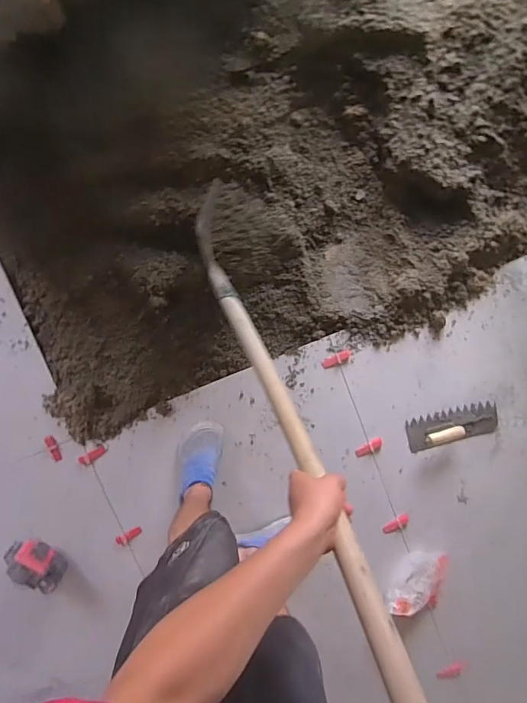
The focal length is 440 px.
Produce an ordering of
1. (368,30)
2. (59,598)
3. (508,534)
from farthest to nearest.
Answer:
1. (508,534)
2. (59,598)
3. (368,30)

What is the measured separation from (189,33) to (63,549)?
145.4cm

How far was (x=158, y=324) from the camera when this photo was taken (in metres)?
1.19

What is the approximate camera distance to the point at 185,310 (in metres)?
1.19

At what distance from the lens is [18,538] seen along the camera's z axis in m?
1.20

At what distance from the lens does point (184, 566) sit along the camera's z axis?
0.72 m

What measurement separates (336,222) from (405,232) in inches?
7.83

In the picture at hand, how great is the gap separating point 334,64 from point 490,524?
144.2 centimetres

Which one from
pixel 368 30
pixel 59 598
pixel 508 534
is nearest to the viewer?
pixel 368 30

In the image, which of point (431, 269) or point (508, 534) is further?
point (508, 534)

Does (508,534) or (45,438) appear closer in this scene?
(45,438)

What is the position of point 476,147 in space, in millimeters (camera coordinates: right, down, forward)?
(581, -554, 1196)

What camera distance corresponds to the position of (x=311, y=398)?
1271 millimetres

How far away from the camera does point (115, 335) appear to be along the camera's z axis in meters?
1.18

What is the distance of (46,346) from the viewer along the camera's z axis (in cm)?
117.3

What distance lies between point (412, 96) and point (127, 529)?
141.3 cm

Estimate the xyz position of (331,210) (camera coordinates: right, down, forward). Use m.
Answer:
(0.198, -0.409, 1.274)

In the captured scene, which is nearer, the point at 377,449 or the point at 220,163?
the point at 220,163

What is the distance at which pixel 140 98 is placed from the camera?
1.20m

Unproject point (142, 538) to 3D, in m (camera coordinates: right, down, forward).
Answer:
(-0.343, 0.529, 1.244)

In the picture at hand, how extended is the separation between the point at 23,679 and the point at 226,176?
59.45 inches

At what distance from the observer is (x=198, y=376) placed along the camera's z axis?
1.23 metres

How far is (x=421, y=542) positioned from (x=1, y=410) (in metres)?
1.30
